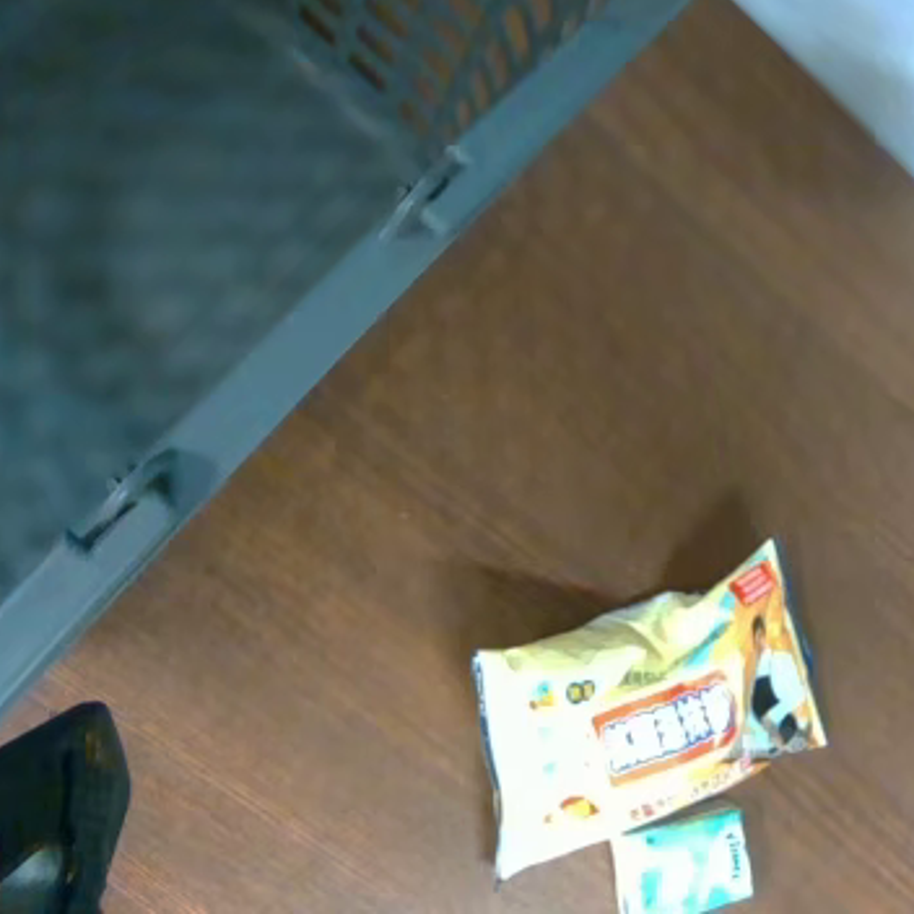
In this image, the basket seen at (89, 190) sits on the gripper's left.
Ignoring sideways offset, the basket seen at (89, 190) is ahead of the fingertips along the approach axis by 37.1 cm.
